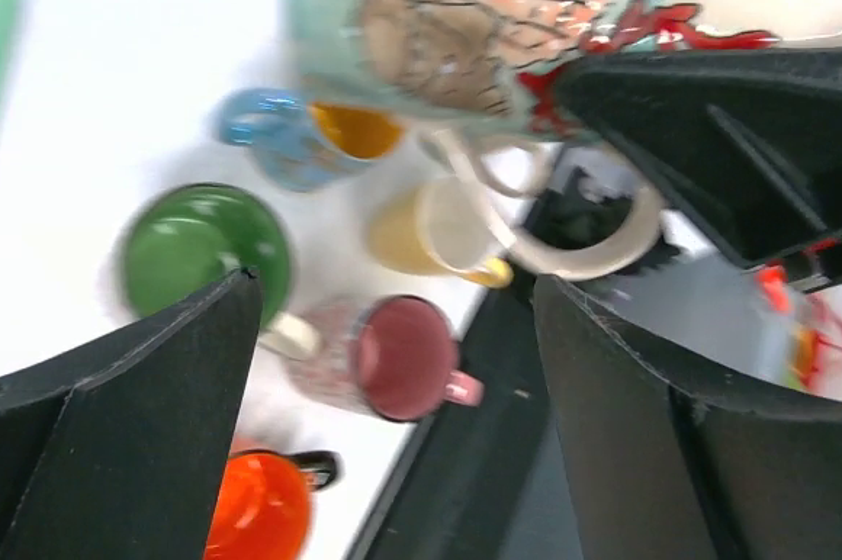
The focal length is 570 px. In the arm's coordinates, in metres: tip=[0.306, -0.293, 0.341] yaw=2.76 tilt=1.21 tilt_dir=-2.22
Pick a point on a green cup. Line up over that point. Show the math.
Green cup: pixel (205, 229)
Where the gripper would land: (152, 325)
Offset right in the picture ≈ 0.024 m
Offset up in the picture ≈ 0.070 m
Picture right, in the arm's axes = (cos(yaw), sin(yaw)) = (cos(2.76), sin(2.76)) = (-0.928, 0.372)
Picture up, in the arm's axes = (-sin(yaw), cos(yaw)) = (-0.372, -0.928)
Move = offset right × picture right + offset up × picture up = 0.024 × (-0.928, 0.372) + 0.070 × (-0.372, -0.928) = (-0.048, -0.056) m
Target = tip + move = (0.306, -0.293) + (-0.048, -0.056) = (0.258, -0.349) m
Distance to move = √((-0.048)² + (-0.056)²) = 0.074 m
Lined up before the move (within 0.02 m)? 0.074 ≥ 0.02, so no
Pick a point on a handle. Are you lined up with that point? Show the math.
Handle: pixel (244, 110)
Where the gripper would land: (152, 325)
Offset right in the picture ≈ 0.025 m
Offset up in the picture ≈ 0.139 m
Picture right, in the arm's axes = (cos(yaw), sin(yaw)) = (cos(2.76), sin(2.76)) = (-0.928, 0.372)
Picture up, in the arm's axes = (-sin(yaw), cos(yaw)) = (-0.372, -0.928)
Move = offset right × picture right + offset up × picture up = 0.025 × (-0.928, 0.372) + 0.139 × (-0.372, -0.928) = (-0.075, -0.120) m
Target = tip + move = (0.306, -0.293) + (-0.075, -0.120) = (0.231, -0.413) m
Distance to move = √((-0.075)² + (-0.120)²) = 0.142 m
Lined up (within 0.02 m)? 0.142 ≥ 0.02, so no
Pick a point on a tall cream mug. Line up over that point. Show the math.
Tall cream mug: pixel (427, 232)
Where the gripper would land: (152, 325)
Offset right in the picture ≈ 0.184 m
Offset up in the picture ≈ 0.078 m
Picture right, in the arm's axes = (cos(yaw), sin(yaw)) = (cos(2.76), sin(2.76)) = (-0.928, 0.372)
Picture up, in the arm's axes = (-sin(yaw), cos(yaw)) = (-0.372, -0.928)
Move = offset right × picture right + offset up × picture up = 0.184 × (-0.928, 0.372) + 0.078 × (-0.372, -0.928) = (-0.200, -0.004) m
Target = tip + move = (0.306, -0.293) + (-0.200, -0.004) = (0.106, -0.297) m
Distance to move = √((-0.200)² + (-0.004)²) = 0.200 m
Lined up before the move (within 0.02 m)? 0.200 ≥ 0.02, so no
